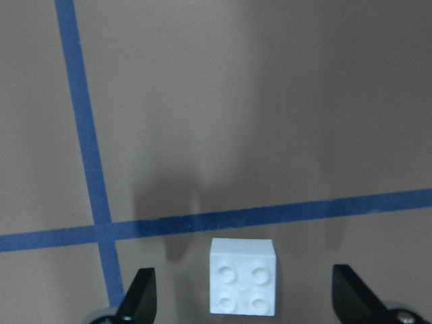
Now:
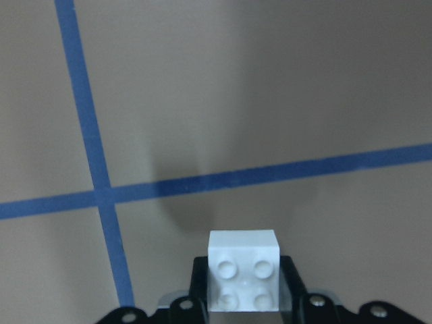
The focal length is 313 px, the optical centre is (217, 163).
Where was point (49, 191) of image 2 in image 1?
[49, 225]
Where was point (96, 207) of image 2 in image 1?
[96, 243]
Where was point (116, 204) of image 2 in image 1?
[116, 241]
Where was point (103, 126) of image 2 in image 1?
[106, 161]
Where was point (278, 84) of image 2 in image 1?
[286, 122]
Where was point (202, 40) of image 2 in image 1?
[209, 76]
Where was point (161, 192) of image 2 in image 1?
[163, 229]
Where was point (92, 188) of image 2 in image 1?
[92, 223]
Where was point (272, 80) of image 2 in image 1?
[280, 117]
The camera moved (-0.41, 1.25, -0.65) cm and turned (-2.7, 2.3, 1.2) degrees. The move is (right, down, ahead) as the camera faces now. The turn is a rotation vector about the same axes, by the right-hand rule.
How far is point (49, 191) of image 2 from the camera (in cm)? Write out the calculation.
Match in image 1: (49, 225)
Lens distortion: small
With the camera's turn undone = (49, 225) rotated by (2.7, -2.3, -1.2) degrees = (35, 215)
Parallax in y = 215 - 191 = 24 px
Pixels from centre = 215 - 163 = 52 px
Depth = (focal length * move down - pixels from centre * move ahead) / parallax = (313 * 1.25 - 52 * (-0.65)) / 24 = (391.25 - (-33.8)) / 24 = 425.05 / 24 = 17.7 cm
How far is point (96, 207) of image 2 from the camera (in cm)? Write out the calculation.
Match in image 1: (96, 243)
Lens distortion: small
With the camera's turn undone = (96, 243) rotated by (2.7, -2.3, -1.2) degrees = (84, 231)
Parallax in y = 231 - 207 = 24 px
Pixels from centre = 231 - 163 = 68 px
Depth = (focal length * move down - pixels from centre * move ahead) / parallax = (313 * 1.25 - 68 * (-0.65)) / 24 = (391.25 - (-44.2)) / 24 = 435.45 / 24 = 18.1 cm
